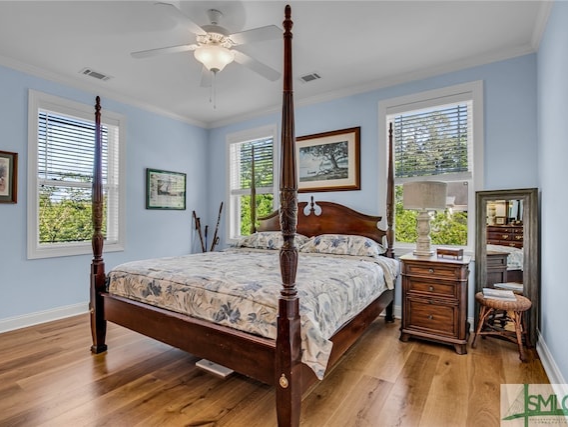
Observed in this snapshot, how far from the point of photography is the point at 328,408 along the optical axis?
6.19 ft

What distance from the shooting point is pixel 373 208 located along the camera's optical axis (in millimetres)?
3806

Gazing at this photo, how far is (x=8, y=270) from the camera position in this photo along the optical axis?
3201 millimetres

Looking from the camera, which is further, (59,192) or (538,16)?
(59,192)

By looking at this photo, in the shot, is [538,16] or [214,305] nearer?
[214,305]

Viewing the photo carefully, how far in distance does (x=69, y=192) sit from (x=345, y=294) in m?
3.51

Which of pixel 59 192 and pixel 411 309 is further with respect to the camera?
pixel 59 192

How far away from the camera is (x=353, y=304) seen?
2.24m

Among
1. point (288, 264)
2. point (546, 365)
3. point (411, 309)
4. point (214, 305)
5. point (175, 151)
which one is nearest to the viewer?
point (288, 264)

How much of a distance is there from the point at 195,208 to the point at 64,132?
209 cm

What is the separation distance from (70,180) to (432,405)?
422cm

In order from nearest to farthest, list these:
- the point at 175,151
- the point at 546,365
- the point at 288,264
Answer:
the point at 288,264
the point at 546,365
the point at 175,151

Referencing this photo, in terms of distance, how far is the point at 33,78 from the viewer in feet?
11.1

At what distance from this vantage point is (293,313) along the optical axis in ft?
5.15

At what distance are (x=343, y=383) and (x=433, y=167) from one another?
2500 mm

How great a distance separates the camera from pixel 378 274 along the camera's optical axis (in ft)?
9.46

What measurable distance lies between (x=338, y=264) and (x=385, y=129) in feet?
6.12

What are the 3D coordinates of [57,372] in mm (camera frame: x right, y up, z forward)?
(-1683, -1180, 2314)

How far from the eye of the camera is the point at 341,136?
402 cm

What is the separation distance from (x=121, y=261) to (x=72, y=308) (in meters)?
0.76

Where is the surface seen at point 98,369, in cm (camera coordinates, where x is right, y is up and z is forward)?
(-140, -118, 236)

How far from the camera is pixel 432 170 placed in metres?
3.51

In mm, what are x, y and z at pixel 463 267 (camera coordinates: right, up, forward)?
(1517, -455, 2633)
